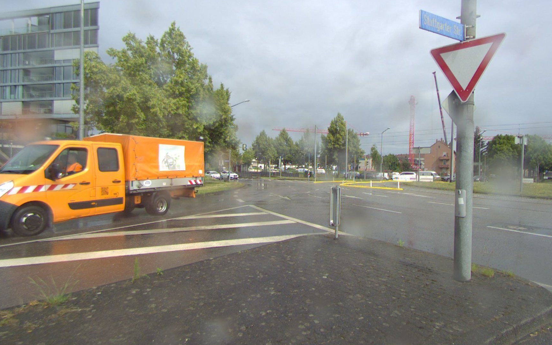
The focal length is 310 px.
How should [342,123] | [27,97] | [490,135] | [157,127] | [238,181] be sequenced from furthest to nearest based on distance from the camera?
1. [342,123]
2. [27,97]
3. [238,181]
4. [157,127]
5. [490,135]

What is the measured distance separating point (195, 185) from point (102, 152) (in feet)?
14.2

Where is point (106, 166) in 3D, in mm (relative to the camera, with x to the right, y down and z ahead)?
(-4668, -161, 8769)

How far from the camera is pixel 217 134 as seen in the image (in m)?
28.3

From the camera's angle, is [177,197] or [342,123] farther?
[342,123]

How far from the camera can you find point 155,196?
10.7m

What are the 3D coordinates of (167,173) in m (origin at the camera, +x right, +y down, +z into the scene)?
(-3.63, 0.04, 10.56)

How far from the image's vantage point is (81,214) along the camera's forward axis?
820cm

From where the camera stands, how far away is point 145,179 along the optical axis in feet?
32.4

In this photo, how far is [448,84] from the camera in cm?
401

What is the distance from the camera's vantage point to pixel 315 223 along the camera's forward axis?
338 inches

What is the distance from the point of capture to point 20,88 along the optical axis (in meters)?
59.2

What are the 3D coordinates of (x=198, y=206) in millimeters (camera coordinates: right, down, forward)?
(-2945, 1247, 12074)

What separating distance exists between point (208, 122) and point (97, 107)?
10060 millimetres

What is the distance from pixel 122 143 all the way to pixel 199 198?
3652 mm

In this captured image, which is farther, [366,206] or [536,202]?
[536,202]

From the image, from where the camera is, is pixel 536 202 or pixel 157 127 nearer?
pixel 536 202

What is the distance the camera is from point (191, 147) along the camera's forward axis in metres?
11.6

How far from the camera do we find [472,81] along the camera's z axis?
3.86 metres

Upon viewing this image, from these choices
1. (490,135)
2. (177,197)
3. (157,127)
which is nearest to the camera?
(490,135)

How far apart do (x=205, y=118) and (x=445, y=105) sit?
78.5 ft

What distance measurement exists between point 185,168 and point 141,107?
9081mm

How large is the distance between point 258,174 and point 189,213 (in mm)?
49230
